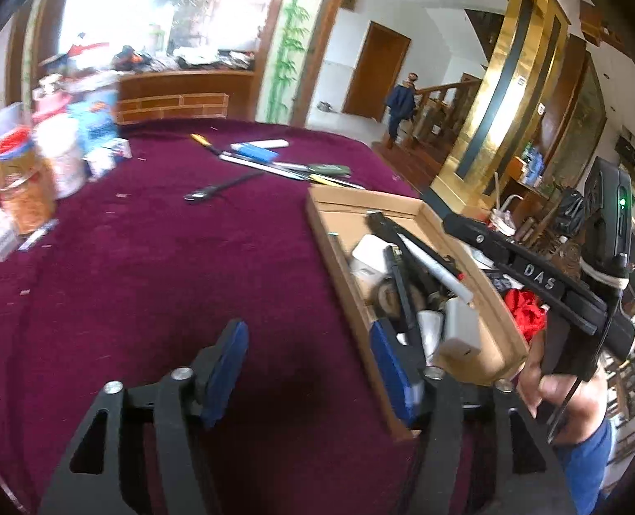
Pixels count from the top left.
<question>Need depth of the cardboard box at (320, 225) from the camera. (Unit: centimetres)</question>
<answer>Somewhere near 28.2 centimetres.</answer>
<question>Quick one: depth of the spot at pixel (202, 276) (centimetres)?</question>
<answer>I'd estimate 22.9 centimetres.</answer>
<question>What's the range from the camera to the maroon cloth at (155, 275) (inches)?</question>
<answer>It's about 8.3 inches away.</answer>
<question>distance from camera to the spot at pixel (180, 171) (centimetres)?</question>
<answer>34.4 centimetres.</answer>
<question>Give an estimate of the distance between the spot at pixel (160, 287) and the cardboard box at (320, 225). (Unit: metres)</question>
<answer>Looks like 0.180 metres.</answer>
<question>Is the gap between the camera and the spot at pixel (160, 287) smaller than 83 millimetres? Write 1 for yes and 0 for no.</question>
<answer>0</answer>
